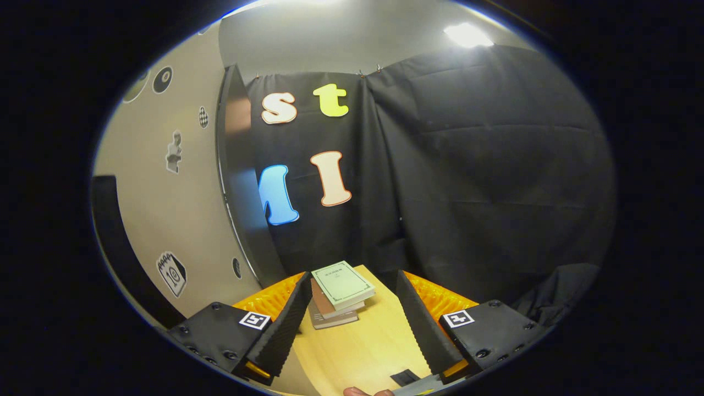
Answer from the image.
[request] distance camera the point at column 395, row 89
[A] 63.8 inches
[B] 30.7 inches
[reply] B
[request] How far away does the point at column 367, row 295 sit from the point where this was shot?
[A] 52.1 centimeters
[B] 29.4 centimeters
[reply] A
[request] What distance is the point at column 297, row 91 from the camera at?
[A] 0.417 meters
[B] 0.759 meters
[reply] B
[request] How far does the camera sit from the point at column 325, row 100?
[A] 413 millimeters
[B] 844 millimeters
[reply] B
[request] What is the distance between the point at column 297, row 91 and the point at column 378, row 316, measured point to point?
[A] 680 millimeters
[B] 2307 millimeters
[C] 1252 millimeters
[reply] C
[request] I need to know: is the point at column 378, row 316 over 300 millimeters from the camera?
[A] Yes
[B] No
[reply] A
